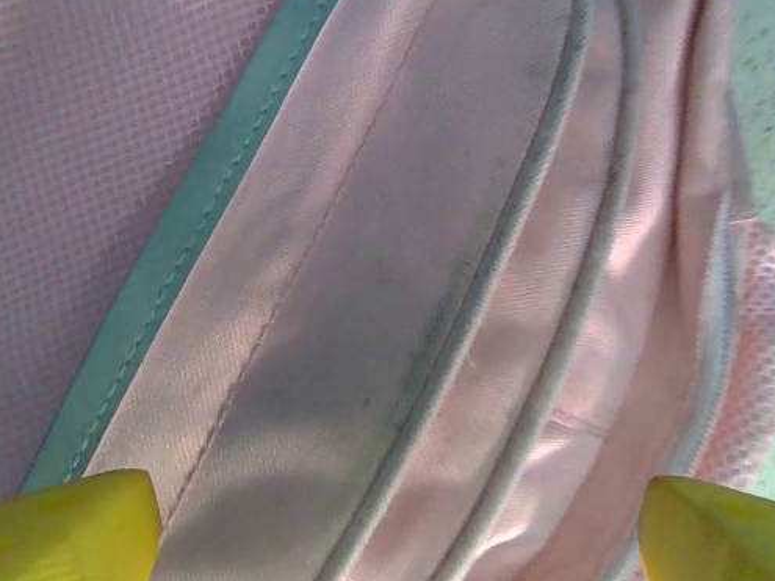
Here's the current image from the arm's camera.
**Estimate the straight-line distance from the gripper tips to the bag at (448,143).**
~69 millimeters

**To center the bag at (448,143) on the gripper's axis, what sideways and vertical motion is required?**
right: 10 millimeters, then up: 43 millimeters

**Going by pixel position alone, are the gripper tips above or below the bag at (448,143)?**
below

